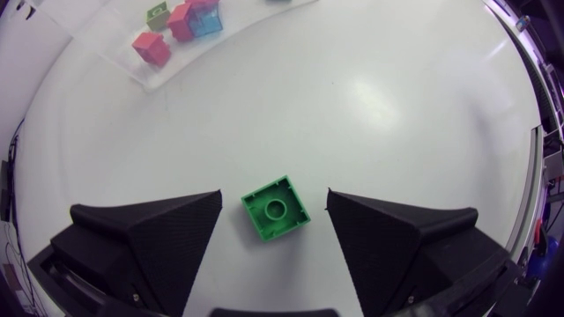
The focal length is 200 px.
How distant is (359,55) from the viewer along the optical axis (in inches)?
6.52

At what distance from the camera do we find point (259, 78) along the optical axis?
0.534 feet

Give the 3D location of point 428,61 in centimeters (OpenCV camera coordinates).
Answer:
(17.7, -9.4, 16.3)

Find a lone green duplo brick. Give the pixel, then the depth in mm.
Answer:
[275, 209], 118 mm

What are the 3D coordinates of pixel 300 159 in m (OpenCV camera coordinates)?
(0.020, 0.012, 0.143)

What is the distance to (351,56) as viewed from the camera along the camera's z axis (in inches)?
6.51

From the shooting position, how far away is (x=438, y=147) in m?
0.138

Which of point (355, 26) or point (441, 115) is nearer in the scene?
point (441, 115)

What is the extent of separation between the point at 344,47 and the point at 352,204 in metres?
0.154

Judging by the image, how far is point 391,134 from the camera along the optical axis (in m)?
0.144

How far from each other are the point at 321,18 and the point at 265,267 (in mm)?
237

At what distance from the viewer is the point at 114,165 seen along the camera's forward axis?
15.0 centimetres

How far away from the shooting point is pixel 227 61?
17.0 cm

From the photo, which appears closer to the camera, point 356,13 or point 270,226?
point 270,226

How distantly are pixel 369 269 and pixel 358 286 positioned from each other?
14mm

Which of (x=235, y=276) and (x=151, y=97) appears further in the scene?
(x=151, y=97)

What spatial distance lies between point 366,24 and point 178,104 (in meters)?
0.214

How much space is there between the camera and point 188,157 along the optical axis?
0.148 meters
